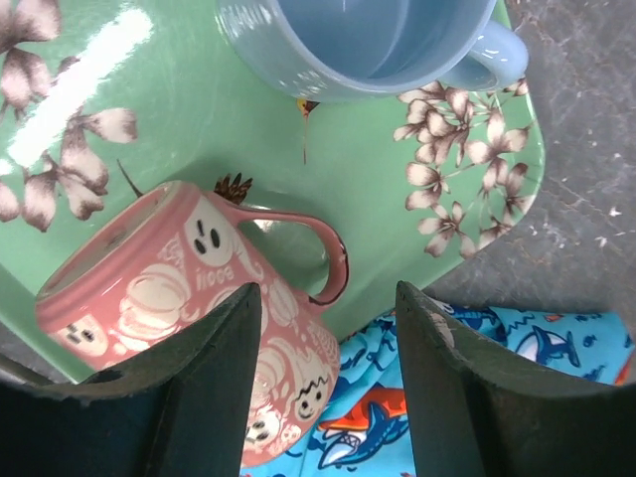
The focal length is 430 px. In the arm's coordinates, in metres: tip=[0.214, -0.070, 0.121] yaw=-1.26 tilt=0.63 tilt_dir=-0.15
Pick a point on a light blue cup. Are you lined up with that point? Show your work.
Light blue cup: pixel (335, 50)
Going straight down, the gripper lands at: (275, 226)
Gap right in the image: about 0.038 m
Gap up in the image: about 0.088 m
Image right, in the arm's axes = (cos(yaw), sin(yaw)) = (cos(-1.26), sin(-1.26)) = (0.306, -0.952)
Image up, in the arm's axes = (-sin(yaw), cos(yaw)) = (0.952, 0.306)
Move = gap right * image right + gap up * image up = 0.038 * (0.306, -0.952) + 0.088 * (0.952, 0.306) = (0.095, -0.009) m
New position = tip + move = (0.214, -0.070) + (0.095, -0.009) = (0.309, -0.079) m
Distance to move = sqrt(0.095^2 + (-0.009)^2) = 0.095 m
Lined up (within 0.02 m)? 0.095 >= 0.02, so no
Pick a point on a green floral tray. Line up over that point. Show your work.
Green floral tray: pixel (57, 89)
Going straight down, the gripper lands at: (275, 226)
Gap right in the image: about -0.095 m
Gap up in the image: about 0.068 m
Image right, in the arm's axes = (cos(yaw), sin(yaw)) = (cos(-1.26), sin(-1.26)) = (0.306, -0.952)
Image up, in the arm's axes = (-sin(yaw), cos(yaw)) = (0.952, 0.306)
Move = gap right * image right + gap up * image up = -0.095 * (0.306, -0.952) + 0.068 * (0.952, 0.306) = (0.036, 0.111) m
New position = tip + move = (0.214, -0.070) + (0.036, 0.111) = (0.250, 0.041) m
Distance to move = sqrt(0.036^2 + 0.111^2) = 0.117 m
Already lined up (within 0.02 m)? 0.117 >= 0.02, so no
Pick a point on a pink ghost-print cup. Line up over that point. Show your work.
Pink ghost-print cup: pixel (168, 258)
Going straight down, the gripper lands at: (275, 226)
Gap right in the image: about -0.051 m
Gap up in the image: about 0.009 m (measured in the arm's xy plane; from this camera angle, the point appears below the landing spot)
Image right, in the arm's axes = (cos(yaw), sin(yaw)) = (cos(-1.26), sin(-1.26)) = (0.306, -0.952)
Image up, in the arm's axes = (-sin(yaw), cos(yaw)) = (0.952, 0.306)
Move = gap right * image right + gap up * image up = -0.051 * (0.306, -0.952) + 0.009 * (0.952, 0.306) = (-0.007, 0.051) m
New position = tip + move = (0.214, -0.070) + (-0.007, 0.051) = (0.207, -0.019) m
Distance to move = sqrt((-0.007)^2 + 0.051^2) = 0.051 m
Already lined up (within 0.02 m)? 0.051 >= 0.02, so no
